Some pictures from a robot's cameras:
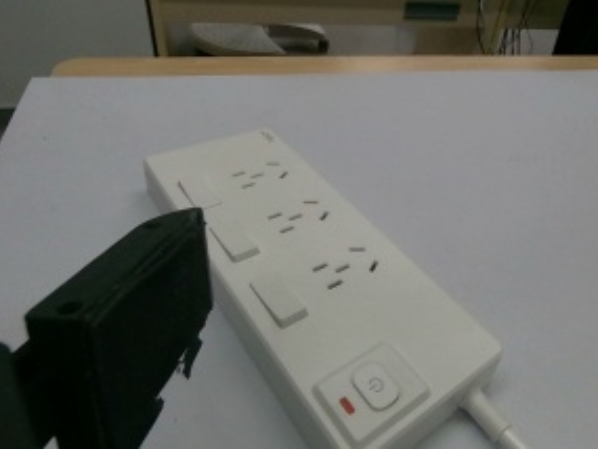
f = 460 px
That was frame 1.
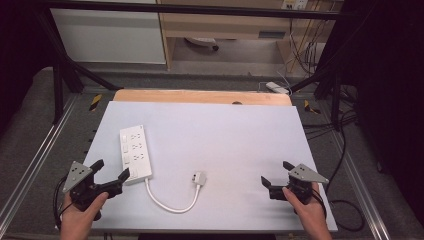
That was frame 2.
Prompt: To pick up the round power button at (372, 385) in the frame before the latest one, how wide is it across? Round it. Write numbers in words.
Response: Two centimetres.

